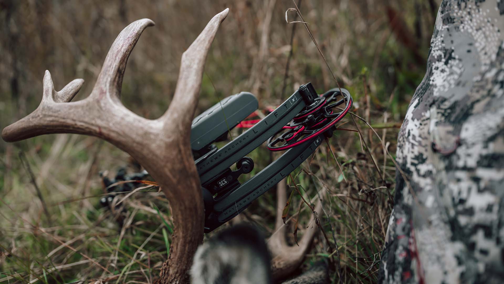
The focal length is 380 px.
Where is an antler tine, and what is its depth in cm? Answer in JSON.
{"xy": [191, 76], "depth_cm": 50.6}
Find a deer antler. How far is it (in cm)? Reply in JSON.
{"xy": [279, 243], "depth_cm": 74.0}
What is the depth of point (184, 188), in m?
0.497
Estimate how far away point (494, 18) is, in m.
0.483
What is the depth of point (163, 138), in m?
0.485
